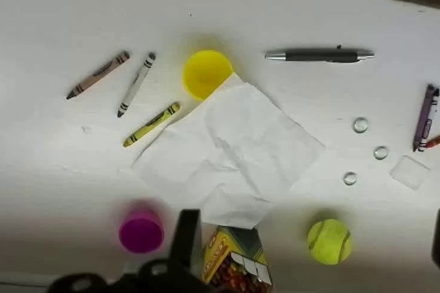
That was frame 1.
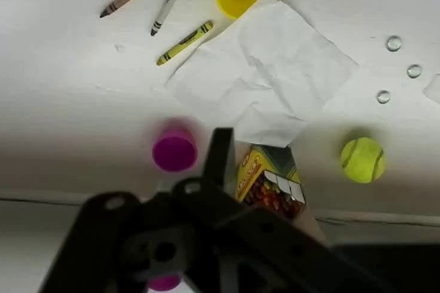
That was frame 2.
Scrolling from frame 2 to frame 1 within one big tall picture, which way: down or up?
up
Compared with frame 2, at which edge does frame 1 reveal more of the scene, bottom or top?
top
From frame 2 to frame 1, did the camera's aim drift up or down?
up
